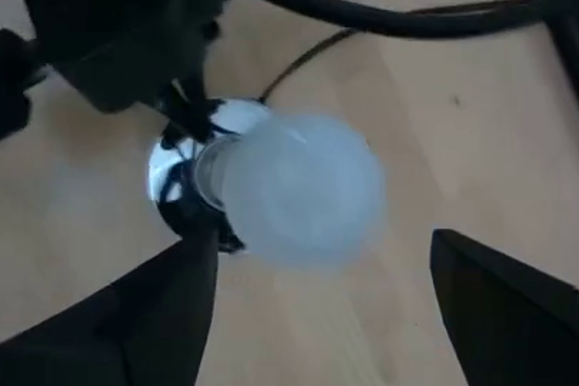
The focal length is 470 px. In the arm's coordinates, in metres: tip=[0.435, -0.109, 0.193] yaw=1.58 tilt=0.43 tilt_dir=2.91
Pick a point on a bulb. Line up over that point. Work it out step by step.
Bulb: pixel (298, 183)
Spot straight below the gripper: (293, 225)
Offset right in the picture ≈ 0.001 m
Offset up in the picture ≈ 0.014 m
Picture right, in the arm's axes = (cos(yaw), sin(yaw)) = (cos(1.58), sin(1.58)) = (-0.009, 1.000)
Picture up, in the arm's axes = (-sin(yaw), cos(yaw)) = (-1.000, -0.009)
Move = offset right × picture right + offset up × picture up = 0.001 × (-0.009, 1.000) + 0.014 × (-1.000, -0.009) = (-0.014, 0.001) m
Goal = tip + move = (0.435, -0.109) + (-0.014, 0.001) = (0.421, -0.108) m
Distance to move = √((-0.014)² + 0.001²) = 0.014 m
Lined up to begin with (within 0.02 m)? 0.014 < 0.02, so yes
